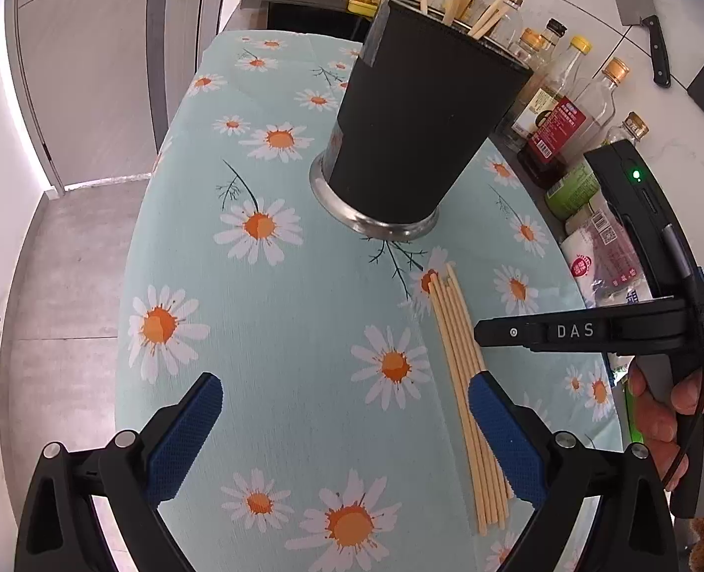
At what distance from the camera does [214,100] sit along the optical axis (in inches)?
10.49

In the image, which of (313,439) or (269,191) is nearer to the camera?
(313,439)

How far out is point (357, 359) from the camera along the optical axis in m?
0.185

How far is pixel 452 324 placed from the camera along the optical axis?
0.215 metres

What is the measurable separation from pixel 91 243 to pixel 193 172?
4.100 ft

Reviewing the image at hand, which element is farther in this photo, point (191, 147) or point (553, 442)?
point (191, 147)

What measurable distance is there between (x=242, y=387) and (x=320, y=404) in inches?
1.79

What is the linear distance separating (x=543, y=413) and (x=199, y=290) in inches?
10.92

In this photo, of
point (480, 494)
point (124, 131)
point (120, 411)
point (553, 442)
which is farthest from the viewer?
point (124, 131)

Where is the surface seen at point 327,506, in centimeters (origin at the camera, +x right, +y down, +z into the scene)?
(-1.3, 12.1, 13.7)

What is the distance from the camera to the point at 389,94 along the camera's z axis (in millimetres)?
150

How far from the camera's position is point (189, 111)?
9.82 inches

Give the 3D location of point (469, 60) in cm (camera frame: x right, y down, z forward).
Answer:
(6.0, -11.4, 11.6)

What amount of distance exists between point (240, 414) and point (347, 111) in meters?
0.199

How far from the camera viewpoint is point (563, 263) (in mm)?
307

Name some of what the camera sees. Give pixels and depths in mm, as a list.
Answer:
- tall black holder (426, 122): 155 mm

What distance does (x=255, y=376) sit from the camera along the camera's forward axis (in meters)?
0.161

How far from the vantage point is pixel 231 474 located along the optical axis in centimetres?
13.1
